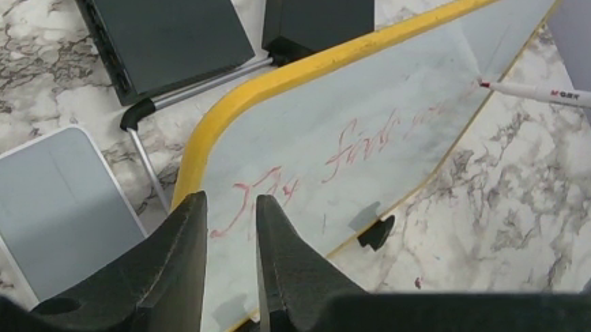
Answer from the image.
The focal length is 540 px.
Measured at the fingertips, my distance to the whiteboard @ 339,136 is 81 mm.
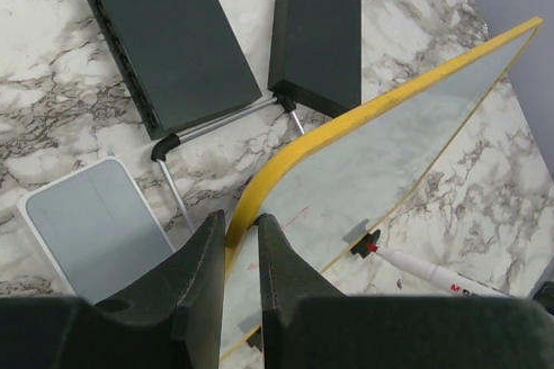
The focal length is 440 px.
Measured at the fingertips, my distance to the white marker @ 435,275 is 103 mm.
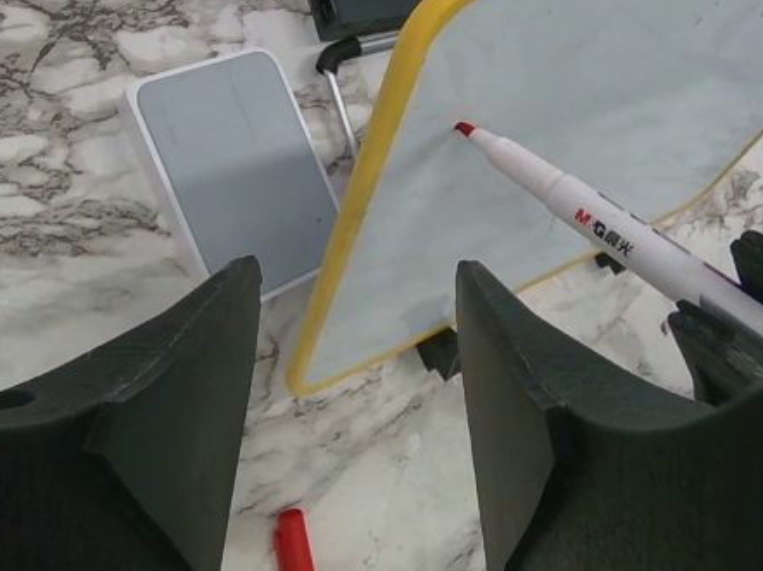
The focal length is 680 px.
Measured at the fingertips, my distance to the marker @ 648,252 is 61 mm.
